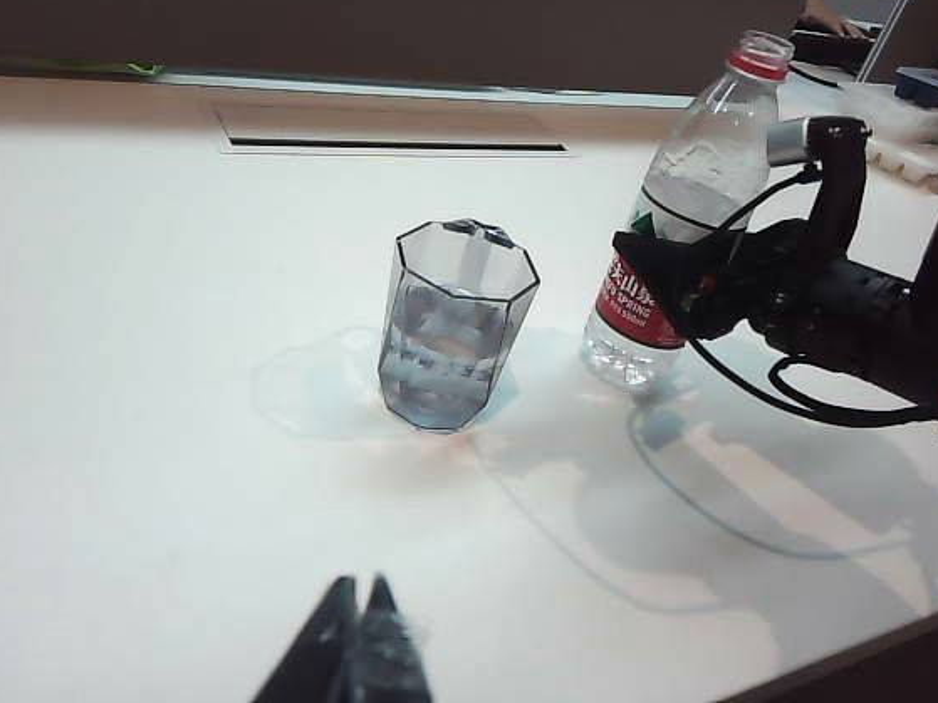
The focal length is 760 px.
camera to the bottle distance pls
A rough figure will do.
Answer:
436 mm.
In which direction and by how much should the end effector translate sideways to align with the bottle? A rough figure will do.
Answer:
Right: 163 mm.
